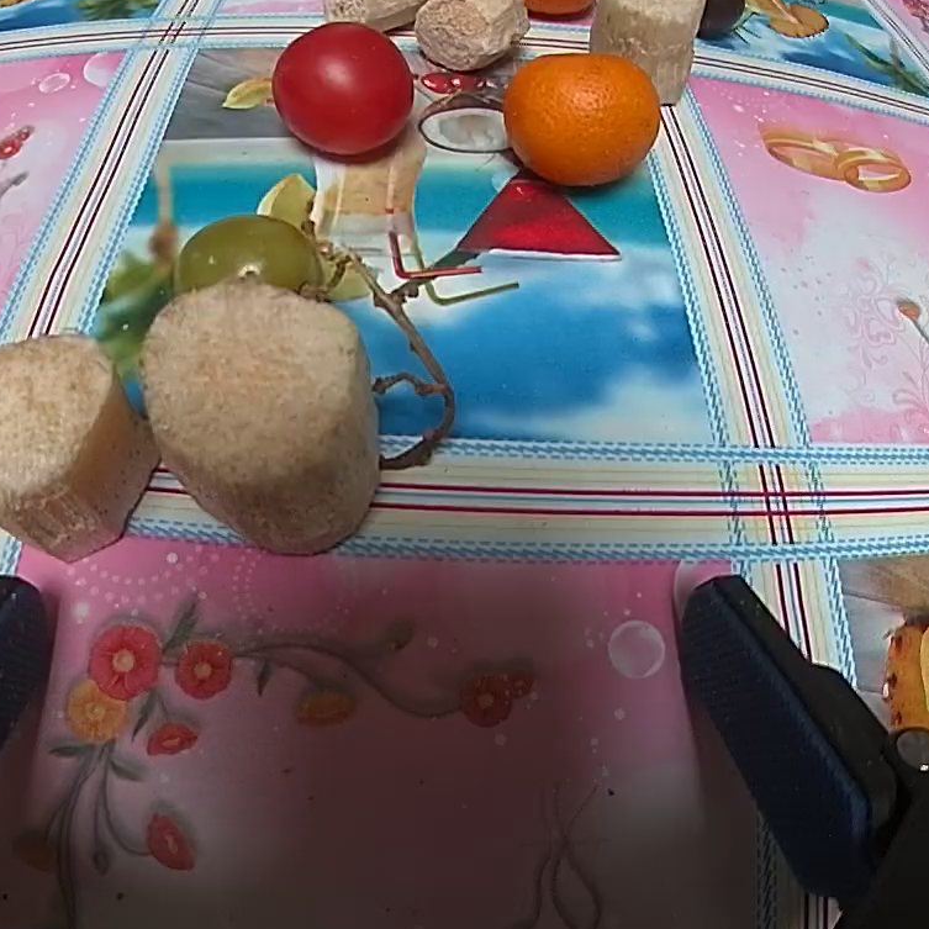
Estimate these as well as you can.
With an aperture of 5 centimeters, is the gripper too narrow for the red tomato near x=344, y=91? No.
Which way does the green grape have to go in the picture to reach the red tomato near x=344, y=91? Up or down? Up.
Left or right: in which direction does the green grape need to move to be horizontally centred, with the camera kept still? Right.
